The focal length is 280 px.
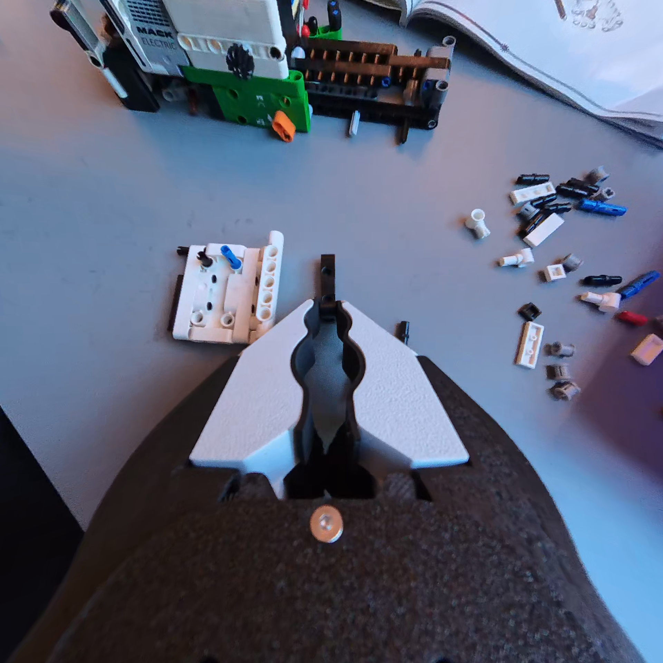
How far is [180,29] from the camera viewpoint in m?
0.138

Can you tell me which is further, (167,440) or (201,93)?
(201,93)

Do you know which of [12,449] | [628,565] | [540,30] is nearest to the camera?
[628,565]

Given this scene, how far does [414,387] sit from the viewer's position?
8.3cm

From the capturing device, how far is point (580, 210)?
0.164 metres

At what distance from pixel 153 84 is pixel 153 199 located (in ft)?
0.279

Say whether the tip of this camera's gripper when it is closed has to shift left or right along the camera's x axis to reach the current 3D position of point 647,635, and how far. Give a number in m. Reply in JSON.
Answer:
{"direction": "right", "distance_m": 0.136}

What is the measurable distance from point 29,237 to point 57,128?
3.22 inches

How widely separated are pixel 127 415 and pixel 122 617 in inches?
5.17

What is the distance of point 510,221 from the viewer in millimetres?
165

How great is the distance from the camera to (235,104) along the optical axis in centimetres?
17.1

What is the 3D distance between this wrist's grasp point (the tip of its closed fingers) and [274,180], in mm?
91

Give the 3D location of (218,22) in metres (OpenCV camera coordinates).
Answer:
(-0.053, -0.146, 0.132)

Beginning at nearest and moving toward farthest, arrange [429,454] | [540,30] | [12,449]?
1. [429,454]
2. [12,449]
3. [540,30]

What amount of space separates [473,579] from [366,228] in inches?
6.25

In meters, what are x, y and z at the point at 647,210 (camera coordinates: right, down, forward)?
(0.186, -0.071, 0.163)

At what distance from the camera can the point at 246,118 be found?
0.178m

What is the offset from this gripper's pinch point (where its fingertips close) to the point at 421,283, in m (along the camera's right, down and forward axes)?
(0.052, -0.012, 0.006)

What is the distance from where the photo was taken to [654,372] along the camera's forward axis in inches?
5.65

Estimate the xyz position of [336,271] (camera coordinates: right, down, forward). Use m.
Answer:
(0.003, -0.035, 0.161)

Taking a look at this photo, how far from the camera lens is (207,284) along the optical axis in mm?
153

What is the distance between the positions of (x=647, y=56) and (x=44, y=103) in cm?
40.9

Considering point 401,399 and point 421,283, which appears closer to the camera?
point 401,399

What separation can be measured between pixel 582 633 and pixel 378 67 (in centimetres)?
23.2

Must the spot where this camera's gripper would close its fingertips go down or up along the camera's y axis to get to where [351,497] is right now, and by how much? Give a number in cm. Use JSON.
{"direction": "down", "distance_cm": 9.5}

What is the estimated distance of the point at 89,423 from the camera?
146mm

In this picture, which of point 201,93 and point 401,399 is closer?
point 401,399
